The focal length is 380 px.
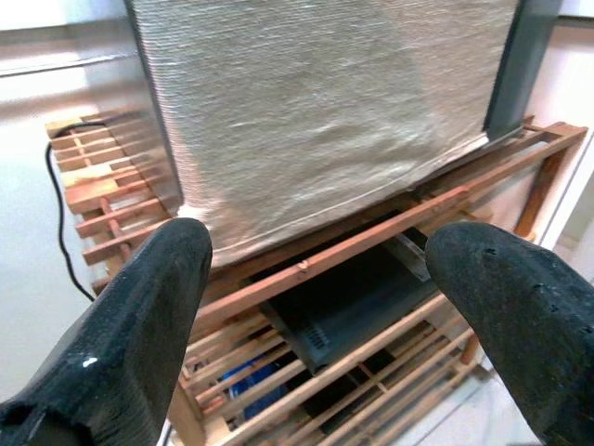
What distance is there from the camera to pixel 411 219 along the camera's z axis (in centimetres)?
35.6

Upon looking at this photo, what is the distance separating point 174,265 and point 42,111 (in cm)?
63.0

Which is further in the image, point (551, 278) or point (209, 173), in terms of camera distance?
point (209, 173)

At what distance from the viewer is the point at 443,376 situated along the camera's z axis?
2.836ft

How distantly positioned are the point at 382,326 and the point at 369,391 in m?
0.23

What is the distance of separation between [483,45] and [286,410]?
39.9cm

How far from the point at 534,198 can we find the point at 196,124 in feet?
1.84

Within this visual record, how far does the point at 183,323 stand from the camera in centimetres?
8.3

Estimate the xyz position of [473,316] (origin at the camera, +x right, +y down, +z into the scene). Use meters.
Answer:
(0.042, 0.023, 0.087)

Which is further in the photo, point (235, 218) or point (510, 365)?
point (235, 218)

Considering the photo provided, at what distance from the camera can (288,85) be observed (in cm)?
23.2

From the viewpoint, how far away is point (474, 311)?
0.284ft

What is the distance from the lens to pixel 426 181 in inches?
14.47

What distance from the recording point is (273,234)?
284mm

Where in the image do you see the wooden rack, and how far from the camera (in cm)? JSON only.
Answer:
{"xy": [370, 232], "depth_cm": 33.4}

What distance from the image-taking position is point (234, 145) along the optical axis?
23.3 cm

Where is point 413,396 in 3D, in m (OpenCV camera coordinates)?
(0.263, 0.396, 0.826)

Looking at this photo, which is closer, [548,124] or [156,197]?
[156,197]
